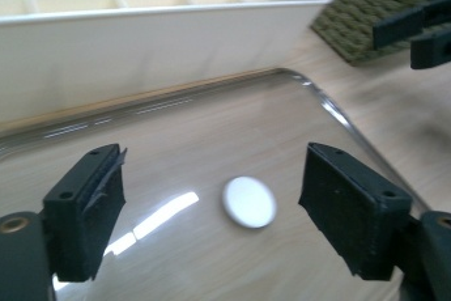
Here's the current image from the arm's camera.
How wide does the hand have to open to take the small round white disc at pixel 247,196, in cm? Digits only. 3.6
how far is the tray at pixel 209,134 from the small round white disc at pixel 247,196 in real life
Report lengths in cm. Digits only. 5.7
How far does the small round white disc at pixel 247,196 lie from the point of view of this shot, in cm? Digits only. 18.5
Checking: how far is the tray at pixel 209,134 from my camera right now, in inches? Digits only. 8.5
